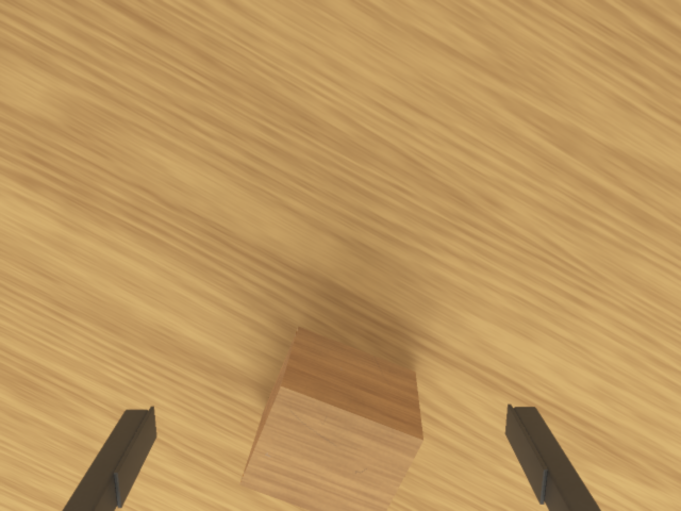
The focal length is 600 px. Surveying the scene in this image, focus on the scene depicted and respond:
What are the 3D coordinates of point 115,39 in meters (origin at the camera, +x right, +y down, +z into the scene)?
(-0.059, -0.056, 0.157)

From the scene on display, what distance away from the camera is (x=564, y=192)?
0.535 feet

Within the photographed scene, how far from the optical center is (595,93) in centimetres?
15.5

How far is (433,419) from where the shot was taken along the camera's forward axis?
187 millimetres

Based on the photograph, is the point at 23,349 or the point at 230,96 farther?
the point at 23,349

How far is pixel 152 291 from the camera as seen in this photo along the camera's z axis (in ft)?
0.59

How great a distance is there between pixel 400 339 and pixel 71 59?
0.12 m

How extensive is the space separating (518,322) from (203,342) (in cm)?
9.4

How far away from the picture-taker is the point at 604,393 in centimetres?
18.1

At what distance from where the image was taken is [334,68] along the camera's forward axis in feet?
0.51

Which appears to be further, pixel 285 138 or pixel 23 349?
pixel 23 349

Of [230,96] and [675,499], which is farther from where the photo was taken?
[675,499]

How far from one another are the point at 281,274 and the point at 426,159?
0.05 m

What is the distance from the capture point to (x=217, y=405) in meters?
0.19

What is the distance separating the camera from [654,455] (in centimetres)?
18.7

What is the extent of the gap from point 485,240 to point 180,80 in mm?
94

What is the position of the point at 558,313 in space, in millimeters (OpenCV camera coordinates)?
(63, 17, 174)
